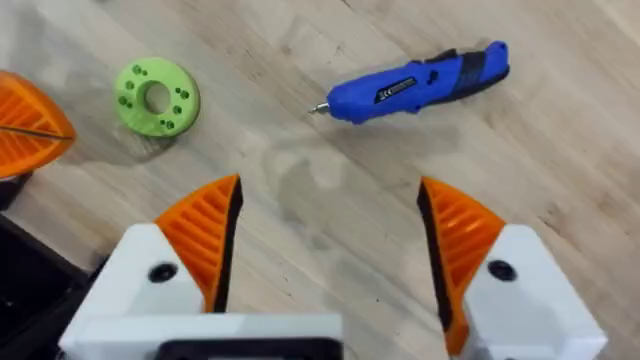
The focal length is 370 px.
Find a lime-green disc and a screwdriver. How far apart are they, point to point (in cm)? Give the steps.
Lime-green disc: pixel (147, 71), depth: about 40.7 cm
Screwdriver: pixel (443, 79), depth: about 39.5 cm
Gap in the image plane: about 32.6 cm
Depth gap = 40.7 - 39.5 = 1.2 cm
Distance = sqrt(gap in the image plane^2 + depth gap^2) = sqrt(32.6^2 + 1.2^2) = 32.6 cm
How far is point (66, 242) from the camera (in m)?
0.45
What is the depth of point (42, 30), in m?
0.42
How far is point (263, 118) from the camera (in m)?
0.44
